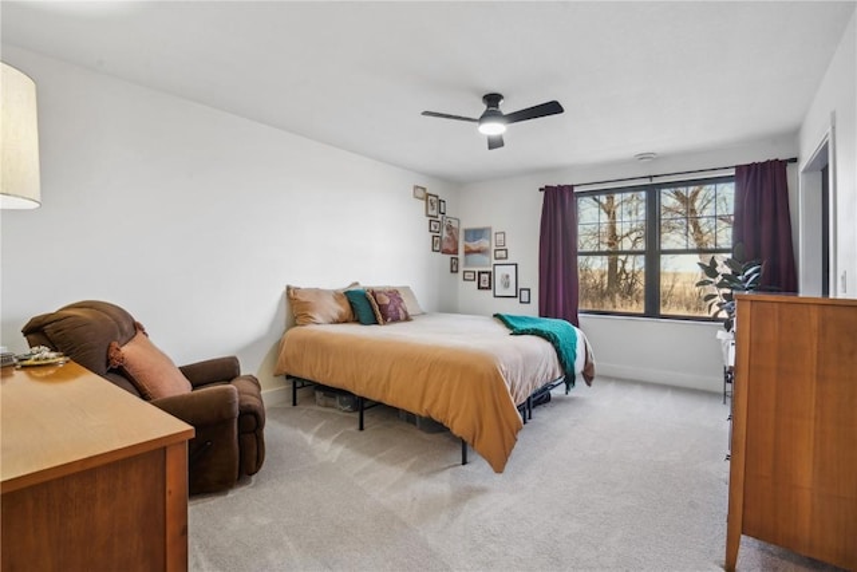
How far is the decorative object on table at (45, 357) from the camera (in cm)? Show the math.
Edges: (14, 362), (69, 358)
Real span ≈ 21.4 cm
Span in the image = √((69 − 14)² + (362 − 358)²) = 55 px
Focal length ≈ 410 px
Distance from the camera = focal length × real span ÷ span in the image = 410 × 21.4 ÷ 55 = 159.5 cm
